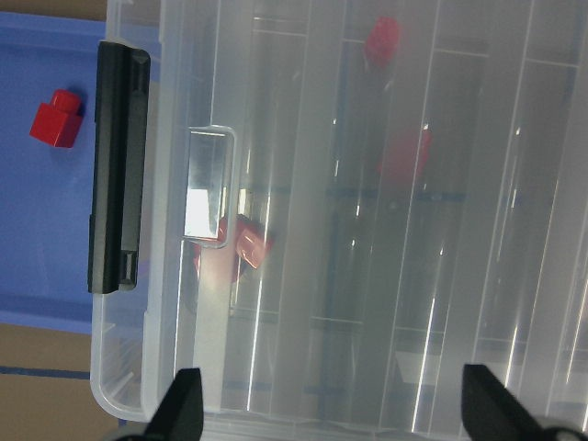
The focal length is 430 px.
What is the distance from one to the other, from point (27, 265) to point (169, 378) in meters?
0.248

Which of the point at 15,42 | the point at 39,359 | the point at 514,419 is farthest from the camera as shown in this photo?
the point at 39,359

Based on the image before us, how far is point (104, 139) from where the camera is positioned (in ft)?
0.956

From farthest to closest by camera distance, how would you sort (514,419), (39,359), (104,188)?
(39,359) > (104,188) > (514,419)

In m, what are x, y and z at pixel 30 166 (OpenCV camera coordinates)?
(-0.291, -0.061, 0.466)

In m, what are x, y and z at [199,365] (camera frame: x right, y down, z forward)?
(-0.105, 0.156, 0.465)

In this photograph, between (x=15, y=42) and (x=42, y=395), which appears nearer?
(x=15, y=42)

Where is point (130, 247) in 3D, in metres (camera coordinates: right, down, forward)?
(-0.120, 0.018, 0.310)

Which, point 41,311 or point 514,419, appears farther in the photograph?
point 41,311

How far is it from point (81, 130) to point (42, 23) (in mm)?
108

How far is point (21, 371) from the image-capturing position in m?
0.502

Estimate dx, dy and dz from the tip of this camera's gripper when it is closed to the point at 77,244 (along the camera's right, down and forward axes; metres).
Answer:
(-0.257, -0.032, 0.316)

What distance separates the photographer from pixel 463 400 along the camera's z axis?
14.6 cm

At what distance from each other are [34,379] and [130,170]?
1.171ft

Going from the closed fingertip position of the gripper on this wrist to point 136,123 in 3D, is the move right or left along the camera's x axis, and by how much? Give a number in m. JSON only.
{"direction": "left", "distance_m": 0.125}

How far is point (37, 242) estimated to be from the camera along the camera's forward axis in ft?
1.565

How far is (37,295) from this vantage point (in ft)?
1.594

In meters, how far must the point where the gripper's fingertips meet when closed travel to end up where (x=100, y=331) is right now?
0.216

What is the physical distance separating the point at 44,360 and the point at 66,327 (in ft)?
0.208

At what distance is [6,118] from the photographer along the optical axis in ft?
1.507

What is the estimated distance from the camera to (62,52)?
1.469 feet

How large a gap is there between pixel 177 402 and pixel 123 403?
23.9 cm

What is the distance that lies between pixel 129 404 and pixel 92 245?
125mm

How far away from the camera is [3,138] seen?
1.517ft

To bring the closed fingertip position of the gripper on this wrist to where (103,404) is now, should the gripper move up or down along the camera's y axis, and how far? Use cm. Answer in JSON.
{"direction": "down", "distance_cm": 7.7}

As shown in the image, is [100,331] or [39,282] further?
[39,282]

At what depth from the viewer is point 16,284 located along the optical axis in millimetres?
484
